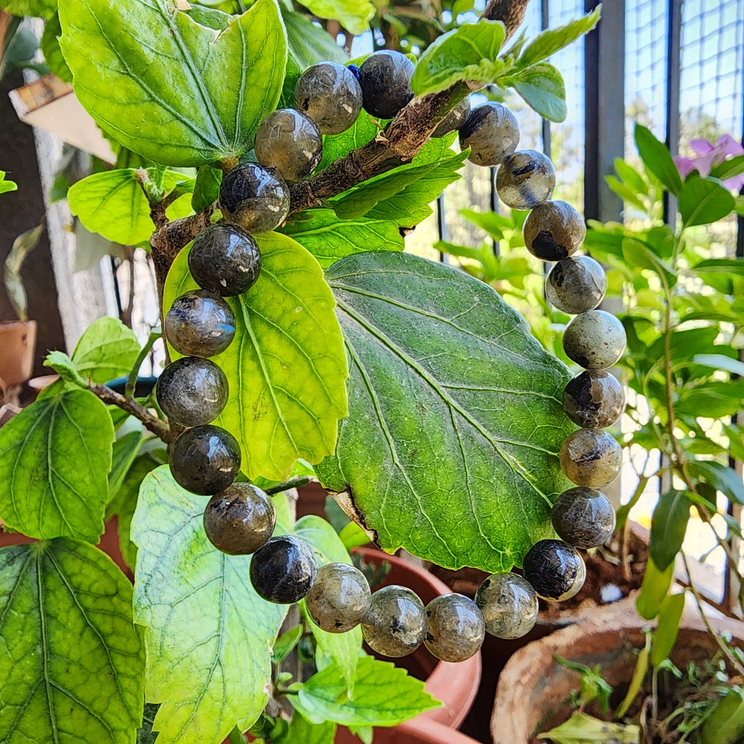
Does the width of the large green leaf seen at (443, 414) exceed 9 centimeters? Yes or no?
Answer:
no
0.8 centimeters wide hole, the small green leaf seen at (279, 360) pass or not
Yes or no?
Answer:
no
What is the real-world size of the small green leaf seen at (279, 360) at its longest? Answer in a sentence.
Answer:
The maximum extent of the small green leaf seen at (279, 360) is roughly 2.7 centimeters.
